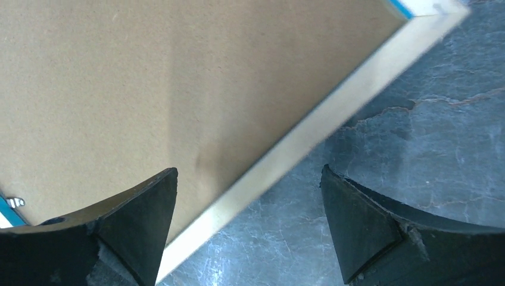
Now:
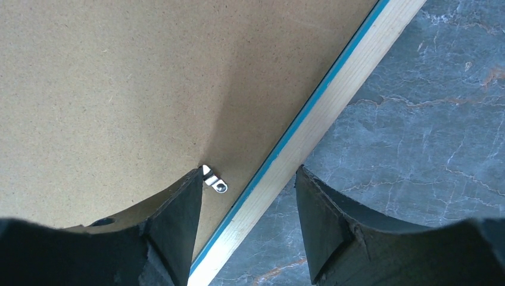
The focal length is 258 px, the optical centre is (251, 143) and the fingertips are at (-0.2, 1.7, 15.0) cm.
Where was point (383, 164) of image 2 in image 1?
[442, 179]
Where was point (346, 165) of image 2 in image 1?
[392, 183]
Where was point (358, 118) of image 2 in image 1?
[390, 128]
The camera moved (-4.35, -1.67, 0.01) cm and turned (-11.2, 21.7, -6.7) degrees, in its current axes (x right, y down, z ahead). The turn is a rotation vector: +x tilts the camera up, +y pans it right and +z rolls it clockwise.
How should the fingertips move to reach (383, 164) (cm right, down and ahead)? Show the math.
Same point in image 1: (442, 179)
Lens distortion: small
Corrected for the turn = (442, 179) rotated by (11.2, -21.7, 6.7) degrees = (316, 139)
Disparity in x = 316 - 383 = -67 px
Pixels from centre = 316 - 251 = 65 px
Depth = (focal length * move right - pixels from centre * move ahead) / disparity = (258 * (-4.35) - 65 * 0.01) / (-67) = (-1122.3 - 0.65) / (-67) = -1122.95 / (-67) = 16.8 cm
Right of the camera = (x - centre x) * depth / focal length = (383 - 251) * 16.8 / 258 = 8.6 cm
Down from the camera = (y - centre y) * depth / focal length = (164 - 143) * 16.8 / 258 = 1.4 cm
From the fingertips = (right, down, depth) - fingertips = (8.6, 1.4, 16.8) - (-0.2, 1.7, 15.0) = (8.8, -0.3, 1.8) cm
Between the fingers? no
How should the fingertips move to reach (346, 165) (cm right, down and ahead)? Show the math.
Same point in image 1: (392, 183)
Lens distortion: small
Corrected for the turn = (392, 183) rotated by (11.2, -21.7, 6.7) degrees = (279, 139)
Disparity in x = 279 - 346 = -67 px
Pixels from centre = 279 - 251 = 28 px
Depth = (focal length * move right - pixels from centre * move ahead) / disparity = (258 * (-4.35) - 28 * 0.01) / (-67) = (-1122.3 - 0.28) / (-67) = -1122.58 / (-67) = 16.8 cm
Right of the camera = (x - centre x) * depth / focal length = (346 - 251) * 16.8 / 258 = 6.2 cm
Down from the camera = (y - centre y) * depth / focal length = (165 - 143) * 16.8 / 258 = 1.4 cm
From the fingertips = (right, down, depth) - fingertips = (6.2, 1.4, 16.8) - (-0.2, 1.7, 15.0) = (6.4, -0.3, 1.8) cm
Between the fingers? no
